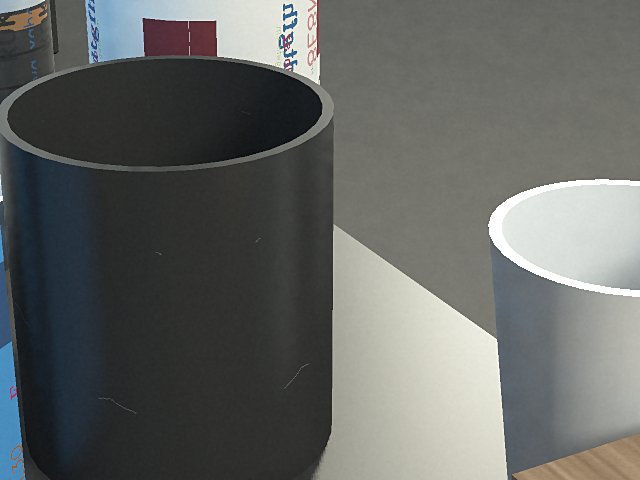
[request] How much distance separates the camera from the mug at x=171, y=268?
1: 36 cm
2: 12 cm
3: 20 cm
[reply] 1: 36 cm
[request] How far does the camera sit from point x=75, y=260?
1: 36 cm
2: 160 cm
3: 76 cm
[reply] 1: 36 cm
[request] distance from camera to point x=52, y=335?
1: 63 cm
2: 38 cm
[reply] 2: 38 cm
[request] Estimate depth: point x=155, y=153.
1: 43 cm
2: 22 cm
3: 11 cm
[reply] 1: 43 cm
